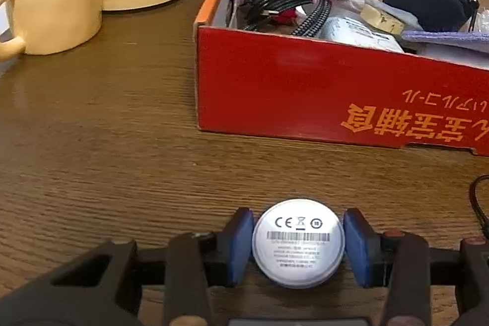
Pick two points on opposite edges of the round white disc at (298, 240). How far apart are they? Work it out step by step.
Actual size: about 3.8 cm
Edge pixels: (298, 198), (298, 289)
Size in pixels = 289 - 198 = 91 px
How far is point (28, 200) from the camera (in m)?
0.162
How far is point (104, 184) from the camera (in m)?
0.183
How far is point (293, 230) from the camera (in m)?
0.144
